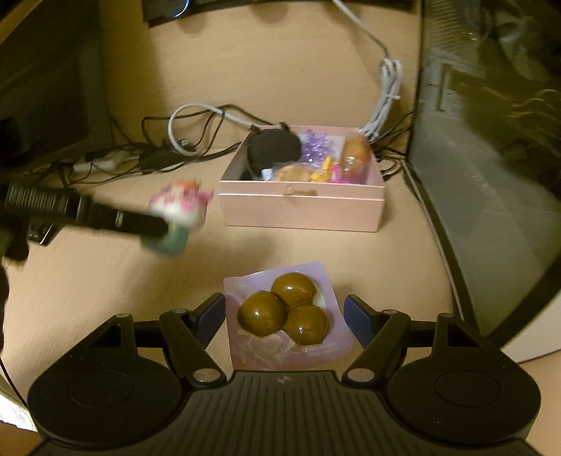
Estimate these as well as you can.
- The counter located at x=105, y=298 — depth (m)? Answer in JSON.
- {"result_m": 0.26}
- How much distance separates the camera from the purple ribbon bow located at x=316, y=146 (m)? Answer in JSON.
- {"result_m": 0.43}
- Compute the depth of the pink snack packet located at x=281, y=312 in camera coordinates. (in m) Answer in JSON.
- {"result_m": 0.13}
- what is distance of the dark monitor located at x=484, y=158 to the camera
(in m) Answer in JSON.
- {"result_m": 0.19}
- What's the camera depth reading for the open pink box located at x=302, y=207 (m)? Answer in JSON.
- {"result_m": 0.30}
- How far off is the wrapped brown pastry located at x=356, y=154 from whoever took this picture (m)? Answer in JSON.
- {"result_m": 0.33}
